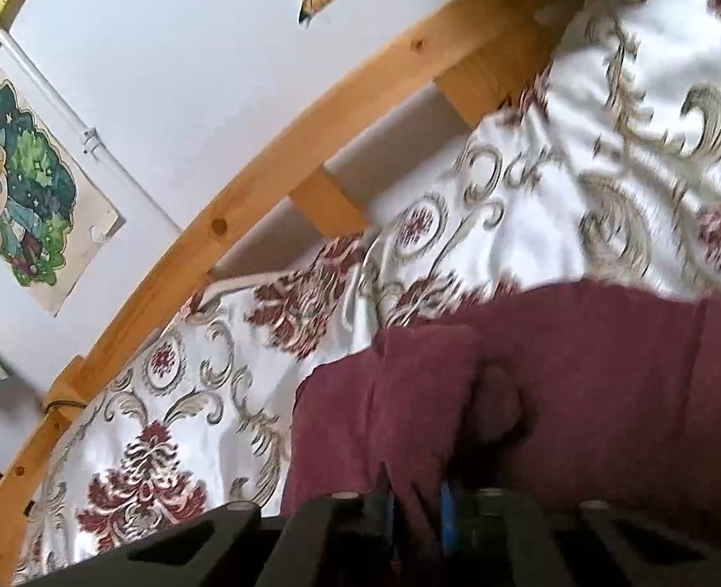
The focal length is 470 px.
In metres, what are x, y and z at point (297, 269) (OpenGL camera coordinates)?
(-0.075, 0.029, -0.564)

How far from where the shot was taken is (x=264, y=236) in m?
0.56

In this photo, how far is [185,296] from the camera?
585 mm

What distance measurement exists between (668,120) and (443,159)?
28.5 cm

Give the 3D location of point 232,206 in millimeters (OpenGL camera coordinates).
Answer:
(-146, 100, -525)

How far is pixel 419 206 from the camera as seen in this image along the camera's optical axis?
44.5 centimetres

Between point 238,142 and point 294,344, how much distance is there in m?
0.26

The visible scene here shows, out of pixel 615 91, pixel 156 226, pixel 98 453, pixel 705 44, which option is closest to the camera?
pixel 705 44

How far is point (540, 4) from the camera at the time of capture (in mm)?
383

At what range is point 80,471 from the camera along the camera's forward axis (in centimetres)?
45.5

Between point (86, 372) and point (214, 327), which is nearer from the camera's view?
point (214, 327)

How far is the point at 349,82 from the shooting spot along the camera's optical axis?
447 mm

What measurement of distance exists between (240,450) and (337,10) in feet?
1.56

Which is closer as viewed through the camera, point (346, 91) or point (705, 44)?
point (705, 44)

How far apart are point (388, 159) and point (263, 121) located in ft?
0.55

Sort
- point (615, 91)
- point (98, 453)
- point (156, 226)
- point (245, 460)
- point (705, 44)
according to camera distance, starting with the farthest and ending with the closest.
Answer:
point (156, 226) → point (98, 453) → point (245, 460) → point (615, 91) → point (705, 44)

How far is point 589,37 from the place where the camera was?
309 millimetres

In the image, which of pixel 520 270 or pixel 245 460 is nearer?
pixel 520 270

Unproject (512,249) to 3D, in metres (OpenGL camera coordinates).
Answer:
(0.092, 0.028, -0.282)

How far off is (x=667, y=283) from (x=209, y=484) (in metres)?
0.41

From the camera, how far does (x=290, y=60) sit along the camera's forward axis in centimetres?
50.9

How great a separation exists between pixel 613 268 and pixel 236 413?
1.274ft

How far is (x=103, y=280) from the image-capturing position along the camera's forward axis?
67.0cm
